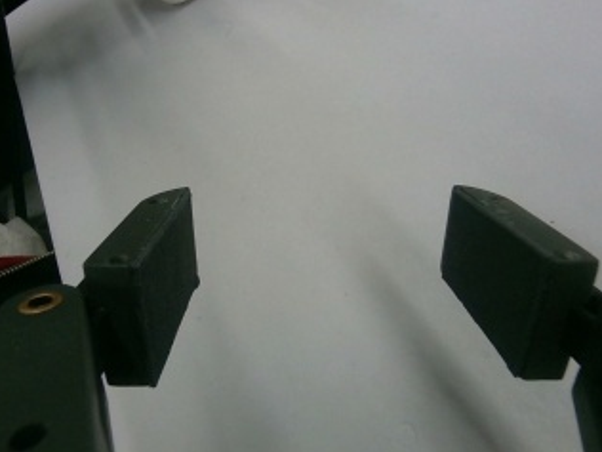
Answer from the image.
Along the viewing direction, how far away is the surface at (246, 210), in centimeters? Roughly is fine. approx. 20 cm
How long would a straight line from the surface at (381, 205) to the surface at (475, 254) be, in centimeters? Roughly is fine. approx. 8 cm
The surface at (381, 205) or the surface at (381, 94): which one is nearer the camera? the surface at (381, 205)
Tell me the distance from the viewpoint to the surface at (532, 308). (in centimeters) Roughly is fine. approx. 7 cm
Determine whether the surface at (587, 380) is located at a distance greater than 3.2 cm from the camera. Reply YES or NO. YES
